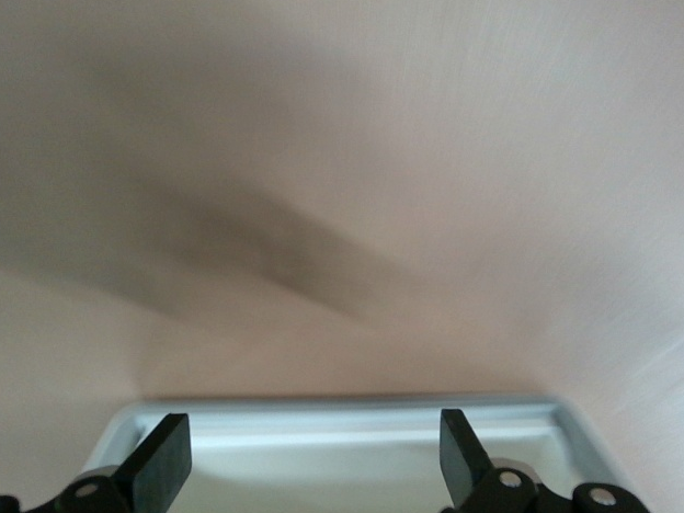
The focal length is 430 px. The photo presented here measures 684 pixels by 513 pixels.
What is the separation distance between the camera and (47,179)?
0.644 feet

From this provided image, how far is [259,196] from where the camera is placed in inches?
7.96

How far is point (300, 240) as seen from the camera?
0.21m

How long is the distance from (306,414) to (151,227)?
135mm

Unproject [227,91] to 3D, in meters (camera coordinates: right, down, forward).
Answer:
(-0.048, -0.070, 0.180)

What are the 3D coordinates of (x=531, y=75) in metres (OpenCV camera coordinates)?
(0.080, -0.077, 0.178)

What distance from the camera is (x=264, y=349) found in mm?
246

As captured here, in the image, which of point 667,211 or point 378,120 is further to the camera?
point 667,211

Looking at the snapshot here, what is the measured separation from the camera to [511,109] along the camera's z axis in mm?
185

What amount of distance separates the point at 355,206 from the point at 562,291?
12.5cm

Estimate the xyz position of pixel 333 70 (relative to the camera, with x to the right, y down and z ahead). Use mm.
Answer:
(-3, -77, 177)

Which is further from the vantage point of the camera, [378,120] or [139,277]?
[139,277]

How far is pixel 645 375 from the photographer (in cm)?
26.1

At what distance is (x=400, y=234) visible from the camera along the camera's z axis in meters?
0.21

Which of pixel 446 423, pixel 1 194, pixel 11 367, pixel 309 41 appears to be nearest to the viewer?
pixel 446 423

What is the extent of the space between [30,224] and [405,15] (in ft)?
0.65

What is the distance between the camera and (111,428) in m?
0.24

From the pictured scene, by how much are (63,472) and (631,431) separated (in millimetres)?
396

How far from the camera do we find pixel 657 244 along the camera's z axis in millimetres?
218

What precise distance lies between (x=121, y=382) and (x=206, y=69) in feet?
0.63

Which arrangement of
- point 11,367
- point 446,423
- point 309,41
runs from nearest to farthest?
point 446,423 < point 309,41 < point 11,367

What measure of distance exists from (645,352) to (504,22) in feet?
0.69

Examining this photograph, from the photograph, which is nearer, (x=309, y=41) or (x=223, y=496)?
(x=309, y=41)
